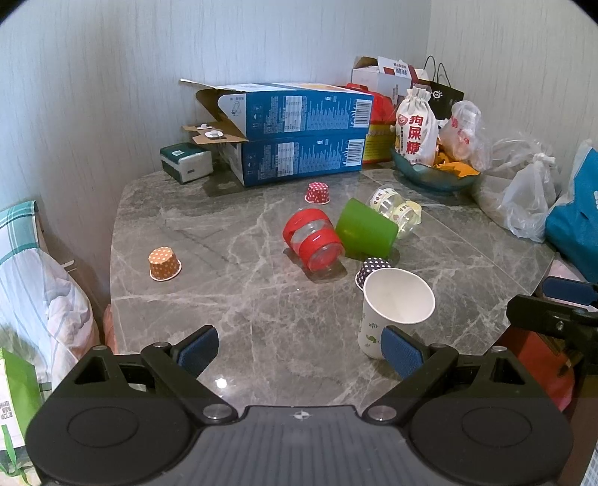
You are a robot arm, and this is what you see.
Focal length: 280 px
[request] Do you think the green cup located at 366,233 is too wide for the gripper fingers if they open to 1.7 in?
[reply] Yes
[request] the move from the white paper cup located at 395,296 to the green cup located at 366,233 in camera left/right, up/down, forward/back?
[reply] Left by 0.2 in, up by 2.9 in, forward by 4.0 in
